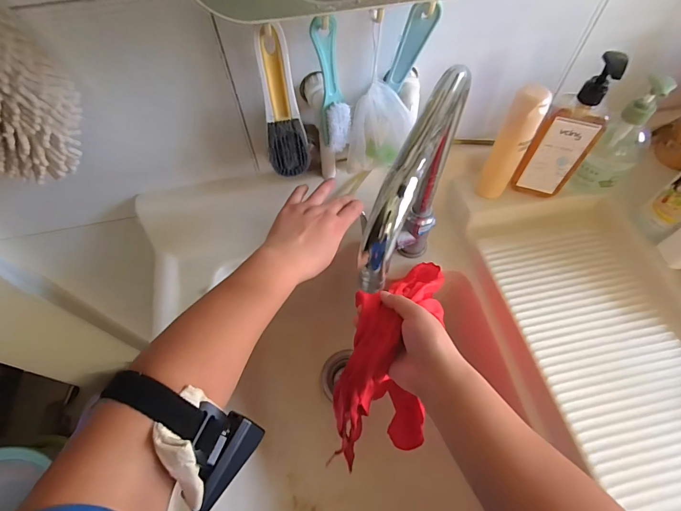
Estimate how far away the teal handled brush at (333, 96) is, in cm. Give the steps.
Edge pixels: (323, 15), (339, 153)
Real size across the line of sight ≈ 15.3 cm
Size in pixels = √((339 - 323)² + (153 - 15)²) = 139 px
Focal length ≈ 370 px
Distance = focal length × real size / size in pixels = 370 × 15.3 / 139 = 40.7 cm
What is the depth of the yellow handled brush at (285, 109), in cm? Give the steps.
Edge pixels: (273, 22), (292, 176)
Real size across the line of sight ≈ 17.5 cm
Size in pixels = √((292 - 273)² + (176 - 22)²) = 155 px
Distance = focal length × real size / size in pixels = 370 × 17.5 / 155 = 41.8 cm
